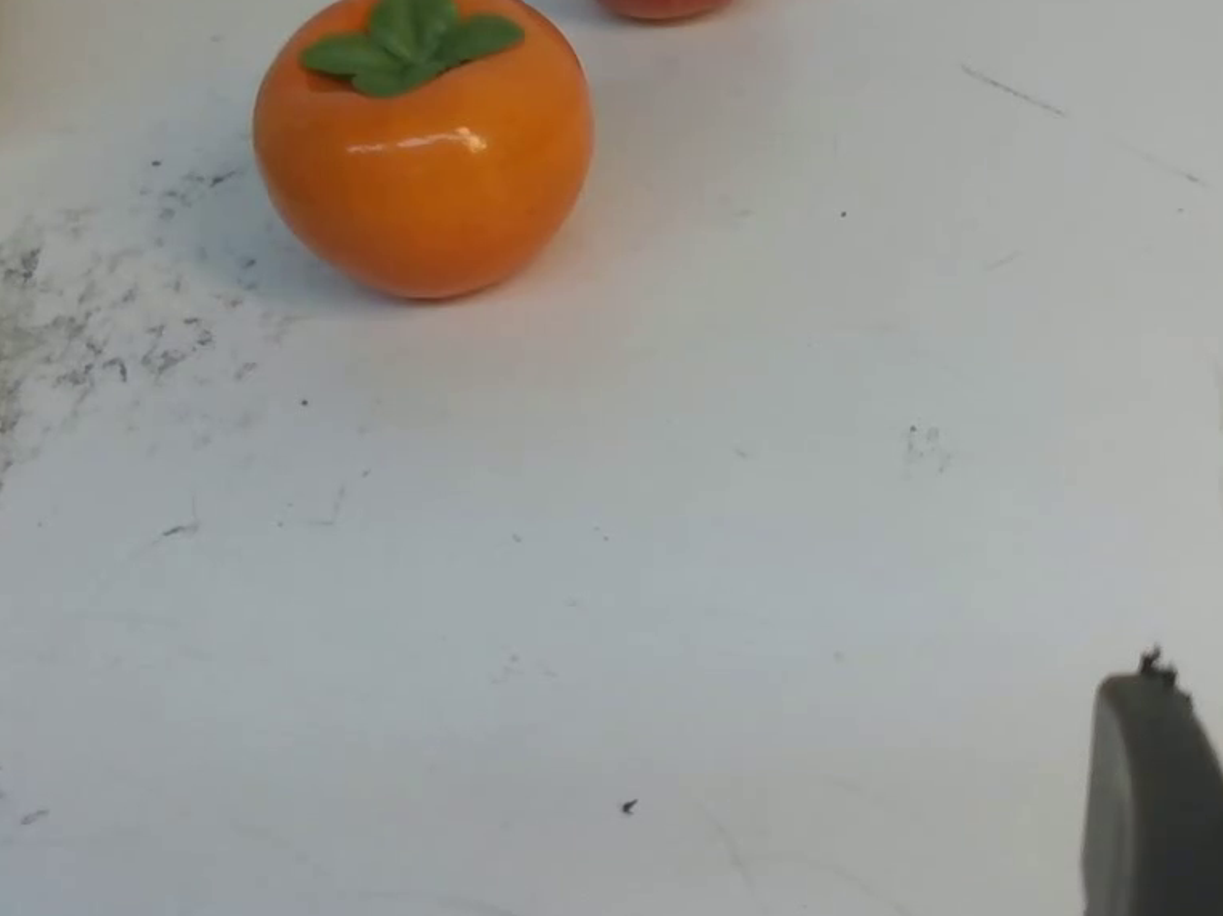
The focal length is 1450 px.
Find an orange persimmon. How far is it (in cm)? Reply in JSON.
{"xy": [422, 101], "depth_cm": 33.1}
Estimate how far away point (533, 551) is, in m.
0.305
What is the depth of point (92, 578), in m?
0.308
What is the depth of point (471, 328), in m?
0.362
